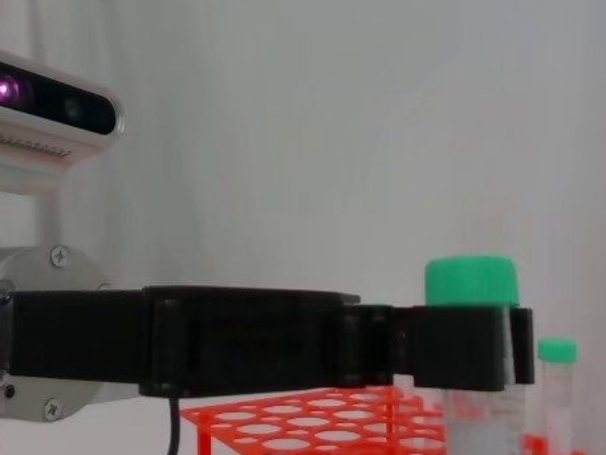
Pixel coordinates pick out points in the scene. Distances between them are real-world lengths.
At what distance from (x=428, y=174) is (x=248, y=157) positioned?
0.30 metres

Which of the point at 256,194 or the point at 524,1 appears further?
the point at 256,194

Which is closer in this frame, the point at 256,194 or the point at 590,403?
the point at 590,403

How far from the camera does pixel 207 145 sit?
1.03 m

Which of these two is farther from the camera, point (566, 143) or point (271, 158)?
point (271, 158)

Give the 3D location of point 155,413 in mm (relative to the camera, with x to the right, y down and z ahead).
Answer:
(-145, 183, 799)

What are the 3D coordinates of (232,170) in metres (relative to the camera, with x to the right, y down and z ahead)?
(-0.087, -0.070, 0.984)

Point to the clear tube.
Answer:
(478,418)

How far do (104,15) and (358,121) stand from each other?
0.64 metres

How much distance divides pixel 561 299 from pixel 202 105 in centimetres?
56.8

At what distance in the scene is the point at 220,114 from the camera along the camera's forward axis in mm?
998

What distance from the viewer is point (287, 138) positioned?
0.89 meters

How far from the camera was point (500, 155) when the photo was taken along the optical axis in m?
0.66

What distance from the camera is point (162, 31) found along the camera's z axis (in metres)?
1.11

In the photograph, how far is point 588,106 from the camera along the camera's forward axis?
0.59 metres

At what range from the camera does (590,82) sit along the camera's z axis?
1.924 ft

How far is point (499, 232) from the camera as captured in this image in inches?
26.04

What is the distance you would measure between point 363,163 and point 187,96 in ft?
1.19
